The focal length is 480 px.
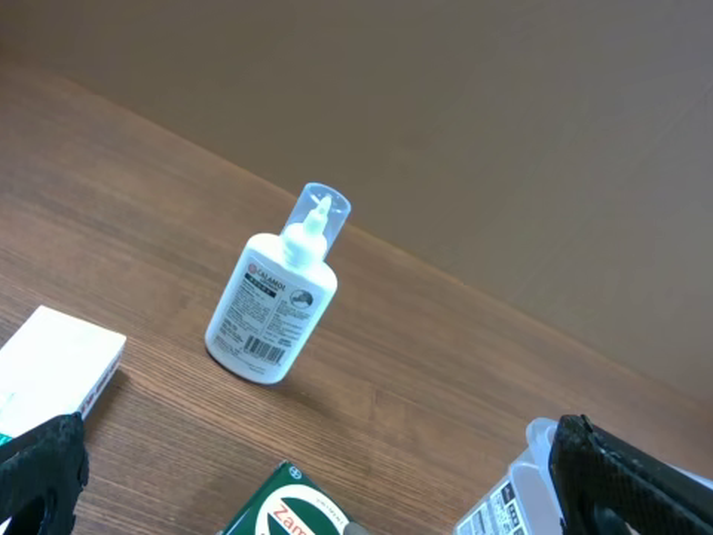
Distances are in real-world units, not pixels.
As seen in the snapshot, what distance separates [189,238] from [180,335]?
0.13m

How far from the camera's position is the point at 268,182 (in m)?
0.61

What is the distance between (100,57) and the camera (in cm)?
55.9

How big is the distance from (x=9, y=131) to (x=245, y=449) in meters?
0.38

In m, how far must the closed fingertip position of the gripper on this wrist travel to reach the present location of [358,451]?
0.25

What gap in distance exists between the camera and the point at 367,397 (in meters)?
0.38

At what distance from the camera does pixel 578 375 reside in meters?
0.60

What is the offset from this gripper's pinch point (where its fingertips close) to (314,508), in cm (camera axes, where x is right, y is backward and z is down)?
(-1.4, -15.0, 9.0)

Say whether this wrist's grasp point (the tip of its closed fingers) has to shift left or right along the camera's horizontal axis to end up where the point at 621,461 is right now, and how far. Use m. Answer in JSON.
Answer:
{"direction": "right", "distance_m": 0.049}

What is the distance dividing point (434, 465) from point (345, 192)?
1.183ft

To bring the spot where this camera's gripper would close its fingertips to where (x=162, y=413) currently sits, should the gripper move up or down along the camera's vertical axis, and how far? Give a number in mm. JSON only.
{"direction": "down", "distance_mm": 52}

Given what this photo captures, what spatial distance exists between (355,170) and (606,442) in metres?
0.54

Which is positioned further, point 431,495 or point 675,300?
point 675,300

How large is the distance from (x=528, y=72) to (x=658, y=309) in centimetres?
36.0

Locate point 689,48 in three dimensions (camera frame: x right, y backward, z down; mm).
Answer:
(338, -512, -223)

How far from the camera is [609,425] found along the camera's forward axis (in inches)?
21.16

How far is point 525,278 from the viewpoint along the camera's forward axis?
0.65m

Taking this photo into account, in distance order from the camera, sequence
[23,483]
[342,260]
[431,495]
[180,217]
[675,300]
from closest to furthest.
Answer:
1. [23,483]
2. [431,495]
3. [180,217]
4. [342,260]
5. [675,300]

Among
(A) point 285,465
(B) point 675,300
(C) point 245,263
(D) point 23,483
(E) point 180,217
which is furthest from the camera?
(B) point 675,300

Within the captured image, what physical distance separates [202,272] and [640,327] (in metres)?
0.58

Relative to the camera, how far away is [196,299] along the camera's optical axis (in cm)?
37.0

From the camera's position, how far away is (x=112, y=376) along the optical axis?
277mm

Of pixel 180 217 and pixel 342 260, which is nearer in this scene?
pixel 180 217

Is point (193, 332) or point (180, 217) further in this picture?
point (180, 217)

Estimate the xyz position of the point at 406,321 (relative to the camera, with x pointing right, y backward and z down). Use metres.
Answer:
(0.050, -0.501, 0.056)

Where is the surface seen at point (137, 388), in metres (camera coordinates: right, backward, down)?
(-0.132, -0.279, 0.073)

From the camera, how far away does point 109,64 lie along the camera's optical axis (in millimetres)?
563
